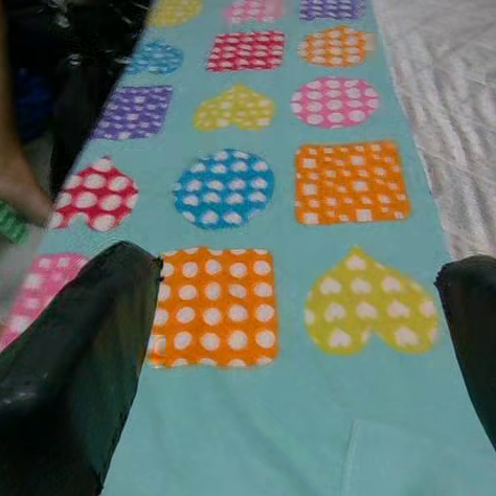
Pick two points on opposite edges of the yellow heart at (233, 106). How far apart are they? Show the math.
Physical size ≈ 12.0 cm
Edge pixels: (197, 108), (275, 105)
Size in pixels = √((275 − 197)² + (108 − 105)²) = 78 px
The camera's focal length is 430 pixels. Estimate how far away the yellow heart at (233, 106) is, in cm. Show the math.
Distance from the camera = focal length × physical size / size in pixels = 430 × 12.0 / 78 = 66.2 cm
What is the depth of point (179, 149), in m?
0.61
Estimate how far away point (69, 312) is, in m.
0.07
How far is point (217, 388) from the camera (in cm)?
38.7
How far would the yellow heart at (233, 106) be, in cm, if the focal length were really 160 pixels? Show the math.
Distance from the camera = focal length × physical size / size in pixels = 160 × 12.0 / 78 = 24.6 cm
